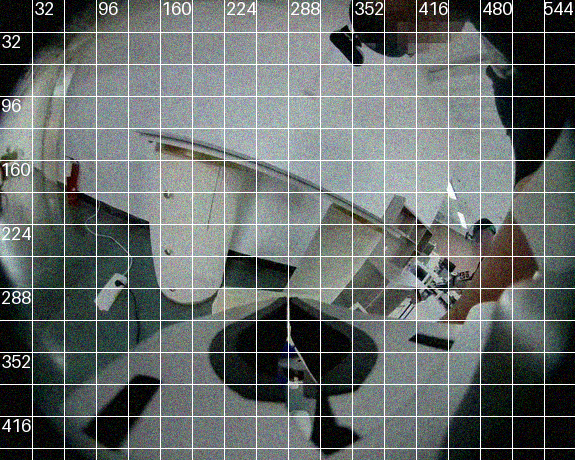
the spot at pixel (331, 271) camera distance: 60.0 cm
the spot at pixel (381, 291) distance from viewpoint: 92.7 cm
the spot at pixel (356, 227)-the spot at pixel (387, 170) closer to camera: the spot at pixel (356, 227)
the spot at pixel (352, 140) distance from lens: 78.8 cm
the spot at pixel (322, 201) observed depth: 96.0 cm
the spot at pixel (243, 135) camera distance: 70.2 cm
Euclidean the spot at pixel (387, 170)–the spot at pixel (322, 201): 63.7 cm
